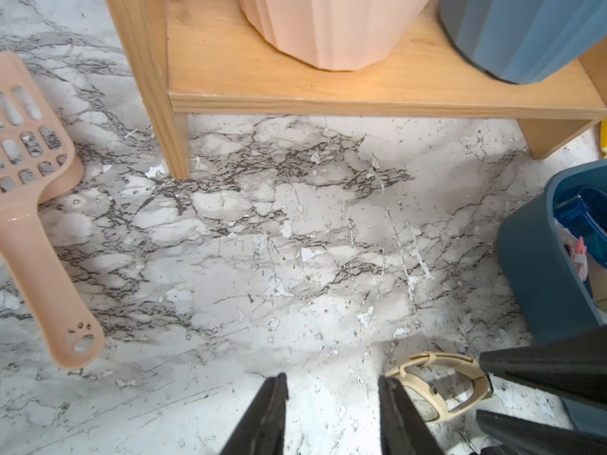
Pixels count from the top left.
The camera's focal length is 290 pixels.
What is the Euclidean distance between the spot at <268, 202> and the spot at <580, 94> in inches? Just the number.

11

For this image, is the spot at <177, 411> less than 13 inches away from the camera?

yes

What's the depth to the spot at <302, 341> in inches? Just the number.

8

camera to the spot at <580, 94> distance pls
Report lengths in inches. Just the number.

9

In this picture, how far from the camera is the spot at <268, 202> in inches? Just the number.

9

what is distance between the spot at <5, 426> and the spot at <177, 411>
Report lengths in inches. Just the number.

3

